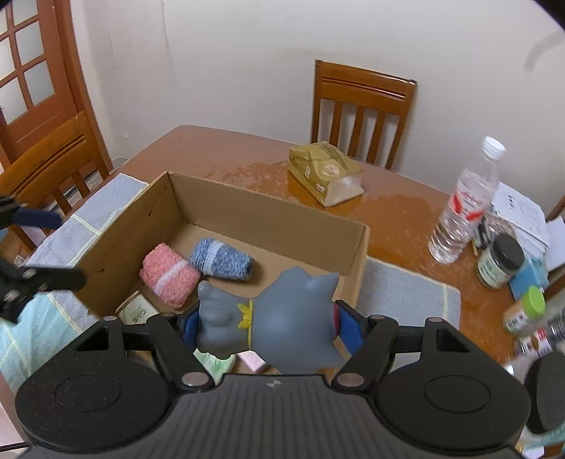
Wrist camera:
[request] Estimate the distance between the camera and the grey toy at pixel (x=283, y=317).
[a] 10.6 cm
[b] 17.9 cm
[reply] [a]
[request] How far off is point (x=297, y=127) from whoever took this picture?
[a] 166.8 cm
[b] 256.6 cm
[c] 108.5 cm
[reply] [c]
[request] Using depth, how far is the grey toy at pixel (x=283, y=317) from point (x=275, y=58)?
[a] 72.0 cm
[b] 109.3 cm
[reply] [b]
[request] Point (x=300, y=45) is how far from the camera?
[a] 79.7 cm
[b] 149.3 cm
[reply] [a]
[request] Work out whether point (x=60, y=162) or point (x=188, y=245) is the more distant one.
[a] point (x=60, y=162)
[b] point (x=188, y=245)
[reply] [a]
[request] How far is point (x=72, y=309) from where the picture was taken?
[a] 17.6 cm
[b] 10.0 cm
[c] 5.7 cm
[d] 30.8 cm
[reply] [d]
